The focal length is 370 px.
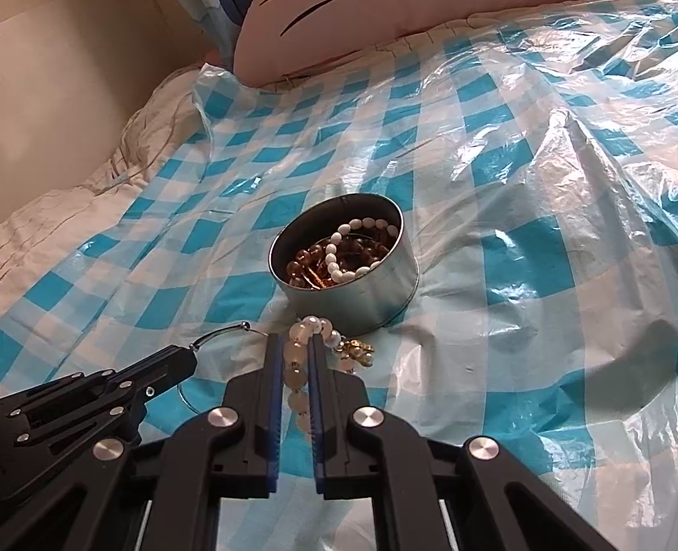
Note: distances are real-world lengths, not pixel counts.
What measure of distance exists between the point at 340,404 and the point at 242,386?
27mm

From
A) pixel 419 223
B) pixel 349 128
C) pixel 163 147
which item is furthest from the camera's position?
pixel 163 147

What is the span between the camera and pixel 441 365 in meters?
0.194

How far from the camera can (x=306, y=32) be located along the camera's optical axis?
74.2 centimetres

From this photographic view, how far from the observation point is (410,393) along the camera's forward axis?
0.615 ft

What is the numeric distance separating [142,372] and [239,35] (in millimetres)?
951

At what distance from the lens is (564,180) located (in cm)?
21.9

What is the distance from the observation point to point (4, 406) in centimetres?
12.6

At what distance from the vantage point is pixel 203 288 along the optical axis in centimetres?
33.0

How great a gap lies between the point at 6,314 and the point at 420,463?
1.581 feet

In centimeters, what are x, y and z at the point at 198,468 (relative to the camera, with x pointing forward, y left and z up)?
(5.9, 2.6, -3.7)

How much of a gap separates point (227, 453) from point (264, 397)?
2.1 centimetres

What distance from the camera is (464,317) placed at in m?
0.209

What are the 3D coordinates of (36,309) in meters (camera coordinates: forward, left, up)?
(0.334, 0.361, -0.047)

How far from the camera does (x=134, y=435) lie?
118 millimetres

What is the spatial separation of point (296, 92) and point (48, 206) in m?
0.604

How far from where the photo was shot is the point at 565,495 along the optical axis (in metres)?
0.103

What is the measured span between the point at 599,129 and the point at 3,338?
0.659m

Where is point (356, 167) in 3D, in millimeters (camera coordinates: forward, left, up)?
(389, -20, 117)

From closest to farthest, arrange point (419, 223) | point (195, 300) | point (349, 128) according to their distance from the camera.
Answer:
point (419, 223), point (195, 300), point (349, 128)

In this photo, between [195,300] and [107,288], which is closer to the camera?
[195,300]

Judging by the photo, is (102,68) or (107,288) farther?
(102,68)

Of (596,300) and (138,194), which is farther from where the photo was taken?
(138,194)
